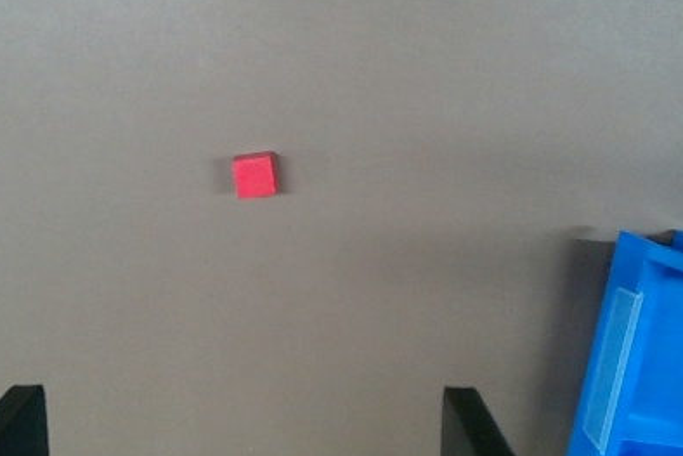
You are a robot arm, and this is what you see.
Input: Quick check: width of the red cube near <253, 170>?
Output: 0.038 meters
